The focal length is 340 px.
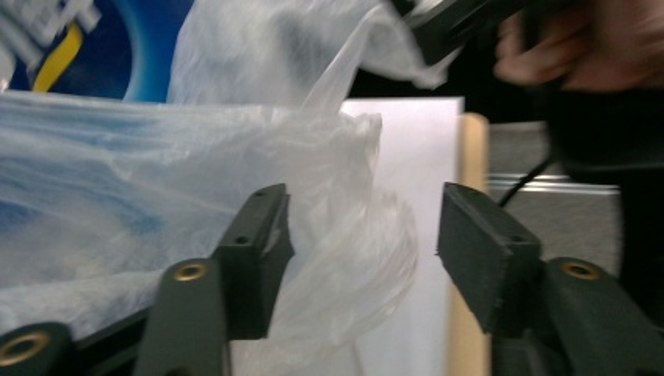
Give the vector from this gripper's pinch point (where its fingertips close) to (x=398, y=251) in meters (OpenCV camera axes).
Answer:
(0.041, 0.041, 0.148)

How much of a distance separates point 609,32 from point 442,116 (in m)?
0.203

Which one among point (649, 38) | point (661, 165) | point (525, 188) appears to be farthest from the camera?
point (525, 188)

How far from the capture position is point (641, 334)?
51 mm

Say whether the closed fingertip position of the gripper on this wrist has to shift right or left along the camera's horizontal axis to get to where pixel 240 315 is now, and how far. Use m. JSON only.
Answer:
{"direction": "left", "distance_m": 0.030}

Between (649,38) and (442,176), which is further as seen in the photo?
(442,176)

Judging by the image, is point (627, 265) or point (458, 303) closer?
point (458, 303)

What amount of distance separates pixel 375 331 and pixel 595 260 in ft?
3.351

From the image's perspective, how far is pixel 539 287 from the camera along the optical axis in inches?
2.65

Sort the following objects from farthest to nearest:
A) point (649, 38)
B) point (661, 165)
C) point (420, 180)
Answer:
point (420, 180) > point (661, 165) > point (649, 38)

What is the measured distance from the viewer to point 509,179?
1235 millimetres

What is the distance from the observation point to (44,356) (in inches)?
2.09

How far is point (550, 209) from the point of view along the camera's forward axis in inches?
43.59

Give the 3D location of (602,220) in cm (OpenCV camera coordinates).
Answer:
(83.5, 9.9, 104.3)

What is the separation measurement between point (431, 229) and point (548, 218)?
100.8cm

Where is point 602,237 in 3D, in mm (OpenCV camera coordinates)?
(802, 147, 1002)

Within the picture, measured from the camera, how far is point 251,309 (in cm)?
7.6

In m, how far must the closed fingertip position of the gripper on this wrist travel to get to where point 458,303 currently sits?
0.163

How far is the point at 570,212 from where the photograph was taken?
3.558 feet

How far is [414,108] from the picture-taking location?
0.422m

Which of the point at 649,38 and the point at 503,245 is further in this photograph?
the point at 649,38

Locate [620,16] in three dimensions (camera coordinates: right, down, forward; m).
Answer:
(0.161, -0.096, 0.189)

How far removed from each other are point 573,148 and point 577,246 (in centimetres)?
91.7

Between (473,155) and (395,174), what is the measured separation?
9.1 centimetres

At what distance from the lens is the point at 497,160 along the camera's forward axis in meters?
1.313

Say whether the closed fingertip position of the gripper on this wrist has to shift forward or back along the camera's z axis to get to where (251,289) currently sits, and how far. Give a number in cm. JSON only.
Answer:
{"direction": "back", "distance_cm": 3.9}
